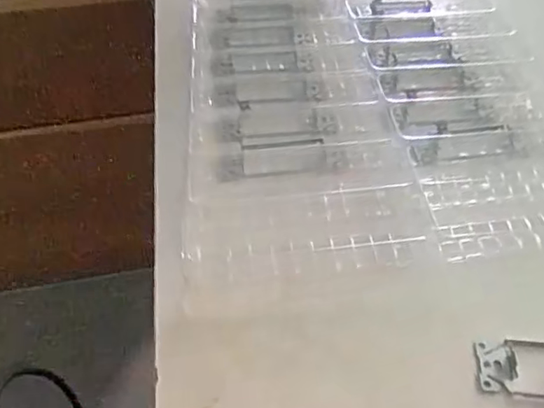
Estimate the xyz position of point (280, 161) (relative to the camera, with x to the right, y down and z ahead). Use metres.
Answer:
(0.007, -0.035, 0.455)

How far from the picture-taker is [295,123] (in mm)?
491

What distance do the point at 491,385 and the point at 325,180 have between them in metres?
0.20

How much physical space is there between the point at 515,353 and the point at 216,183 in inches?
9.86

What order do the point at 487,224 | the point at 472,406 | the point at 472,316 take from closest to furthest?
1. the point at 472,406
2. the point at 472,316
3. the point at 487,224

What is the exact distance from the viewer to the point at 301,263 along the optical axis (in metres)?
0.39

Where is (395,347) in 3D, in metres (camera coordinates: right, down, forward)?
(0.076, 0.088, 0.337)

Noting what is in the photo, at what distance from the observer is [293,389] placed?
32.2 cm

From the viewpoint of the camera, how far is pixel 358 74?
520mm

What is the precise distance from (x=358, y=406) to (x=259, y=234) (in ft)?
0.47

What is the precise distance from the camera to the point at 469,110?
1.601ft

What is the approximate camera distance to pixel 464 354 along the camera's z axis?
1.092 ft

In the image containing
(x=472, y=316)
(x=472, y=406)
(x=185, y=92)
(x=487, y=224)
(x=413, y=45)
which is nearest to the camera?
(x=472, y=406)

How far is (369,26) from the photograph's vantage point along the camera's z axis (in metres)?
0.59

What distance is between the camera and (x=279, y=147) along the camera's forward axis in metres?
0.47

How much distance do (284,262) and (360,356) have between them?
8.8 centimetres

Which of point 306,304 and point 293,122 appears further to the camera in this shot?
point 293,122

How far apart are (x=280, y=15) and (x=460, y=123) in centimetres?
24.1

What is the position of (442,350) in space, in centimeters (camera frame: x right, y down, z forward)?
(10.4, 8.9, 33.4)

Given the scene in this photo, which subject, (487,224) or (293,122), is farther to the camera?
(293,122)

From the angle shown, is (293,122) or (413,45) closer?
(293,122)

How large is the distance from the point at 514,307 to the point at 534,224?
74 mm

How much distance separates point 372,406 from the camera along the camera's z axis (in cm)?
31.4
